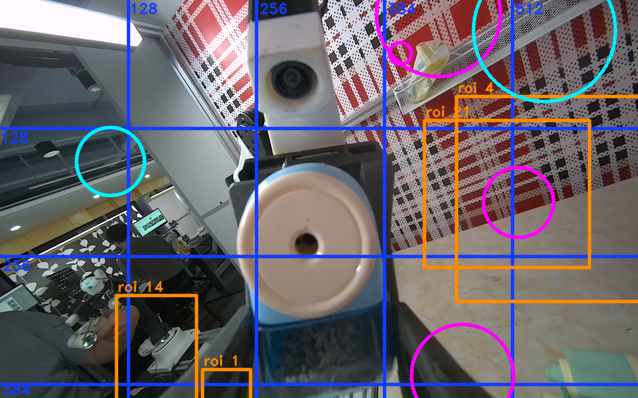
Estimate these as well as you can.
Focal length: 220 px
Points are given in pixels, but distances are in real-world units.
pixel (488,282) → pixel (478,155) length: 0.318 metres
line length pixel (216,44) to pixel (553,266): 0.989 metres
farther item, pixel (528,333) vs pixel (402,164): pixel (402,164)
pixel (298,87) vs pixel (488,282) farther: pixel (488,282)
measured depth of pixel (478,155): 0.624 metres
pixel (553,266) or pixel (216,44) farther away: pixel (216,44)
